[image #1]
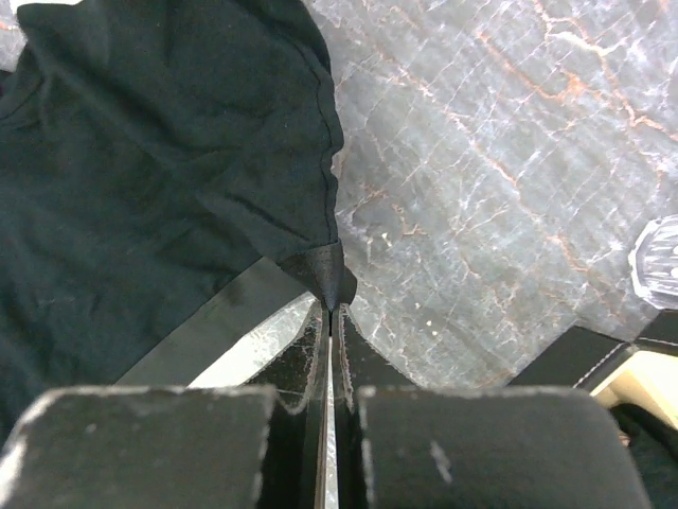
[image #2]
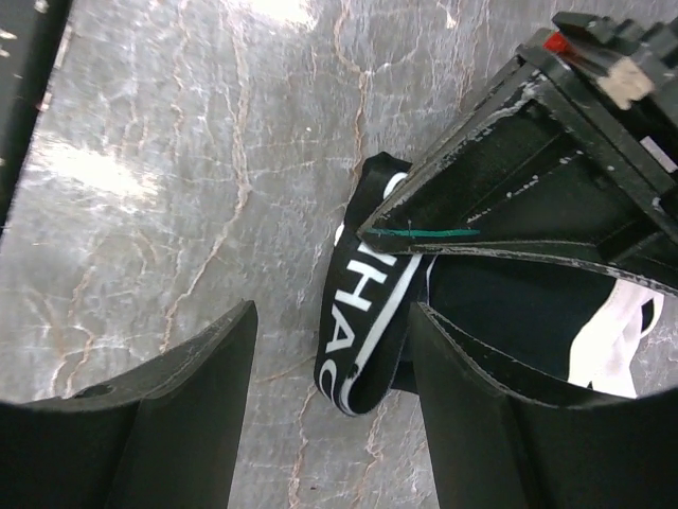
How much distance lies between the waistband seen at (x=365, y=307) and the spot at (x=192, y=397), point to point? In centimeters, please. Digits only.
9.1

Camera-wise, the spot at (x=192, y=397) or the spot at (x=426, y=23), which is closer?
spot at (x=192, y=397)

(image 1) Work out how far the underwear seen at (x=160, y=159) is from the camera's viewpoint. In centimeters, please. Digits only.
21.1

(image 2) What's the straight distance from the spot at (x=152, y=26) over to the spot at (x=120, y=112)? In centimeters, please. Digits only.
3.2

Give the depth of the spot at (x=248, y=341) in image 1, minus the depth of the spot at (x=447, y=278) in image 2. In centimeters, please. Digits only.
5.7

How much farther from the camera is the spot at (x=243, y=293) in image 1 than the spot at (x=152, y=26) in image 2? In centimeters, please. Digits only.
9.2

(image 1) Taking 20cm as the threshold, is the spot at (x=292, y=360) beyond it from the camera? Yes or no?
No.

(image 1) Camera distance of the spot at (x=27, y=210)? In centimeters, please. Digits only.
22.3

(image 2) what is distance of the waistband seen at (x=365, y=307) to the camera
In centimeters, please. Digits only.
16.5

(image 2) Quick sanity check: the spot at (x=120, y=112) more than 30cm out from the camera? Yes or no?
No.

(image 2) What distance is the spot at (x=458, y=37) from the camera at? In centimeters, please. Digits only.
17.0

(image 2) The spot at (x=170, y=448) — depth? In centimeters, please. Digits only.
7.3

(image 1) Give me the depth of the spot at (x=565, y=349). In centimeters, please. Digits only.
25.1

